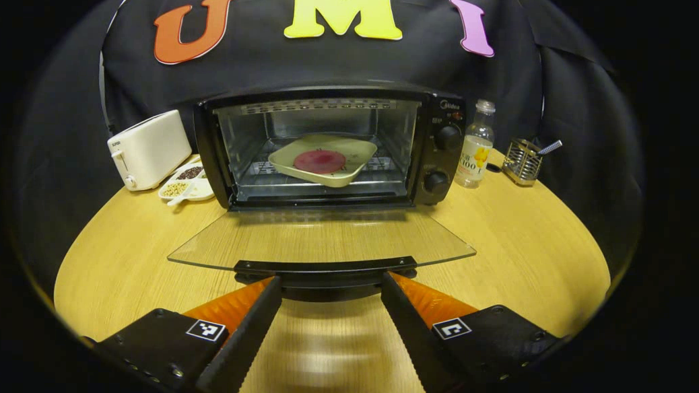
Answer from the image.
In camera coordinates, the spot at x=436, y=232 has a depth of 27.7 centimeters.
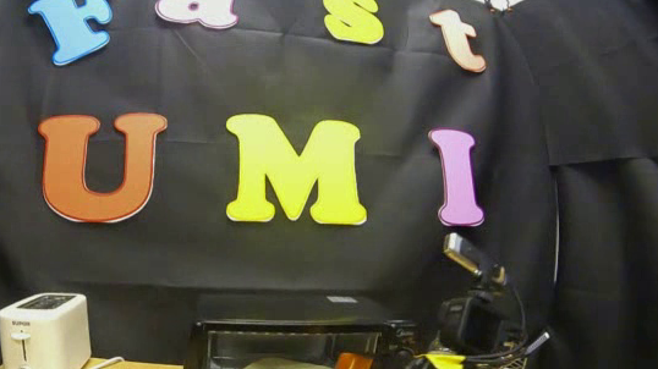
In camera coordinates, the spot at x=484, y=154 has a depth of 106.6 centimeters.
